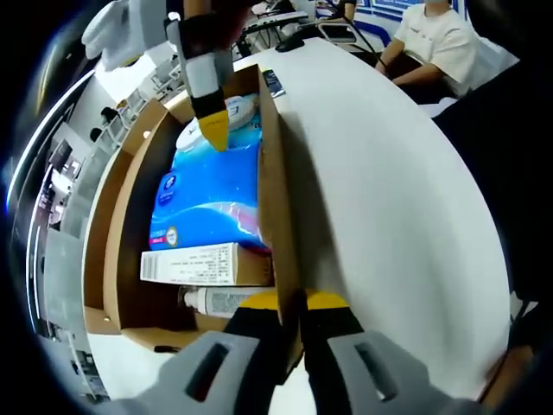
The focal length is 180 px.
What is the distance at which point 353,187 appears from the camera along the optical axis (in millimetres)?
179

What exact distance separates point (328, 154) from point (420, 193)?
0.372 feet

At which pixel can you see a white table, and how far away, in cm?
[389,190], 16.7 cm

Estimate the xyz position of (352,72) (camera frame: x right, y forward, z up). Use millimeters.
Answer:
(130, 273, 276)

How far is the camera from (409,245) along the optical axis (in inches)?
5.56

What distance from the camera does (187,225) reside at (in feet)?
0.456

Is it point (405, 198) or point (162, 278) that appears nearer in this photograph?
point (162, 278)

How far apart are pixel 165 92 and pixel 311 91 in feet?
14.530

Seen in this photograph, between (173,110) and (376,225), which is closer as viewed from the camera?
(376,225)

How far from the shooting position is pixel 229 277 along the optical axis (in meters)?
0.106

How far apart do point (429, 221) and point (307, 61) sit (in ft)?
1.399

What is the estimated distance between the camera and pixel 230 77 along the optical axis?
0.122 m

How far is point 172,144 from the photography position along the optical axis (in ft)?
0.711

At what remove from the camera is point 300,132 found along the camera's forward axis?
228 mm

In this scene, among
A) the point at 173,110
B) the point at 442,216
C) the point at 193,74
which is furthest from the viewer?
the point at 173,110

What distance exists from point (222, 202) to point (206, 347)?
0.108m

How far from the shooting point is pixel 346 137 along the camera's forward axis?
0.679ft

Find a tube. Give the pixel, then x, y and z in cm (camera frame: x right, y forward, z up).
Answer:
(216, 300), at (-5.7, 12.5, -7.2)

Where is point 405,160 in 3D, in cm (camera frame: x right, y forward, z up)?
(13.5, 17.5, 5.7)
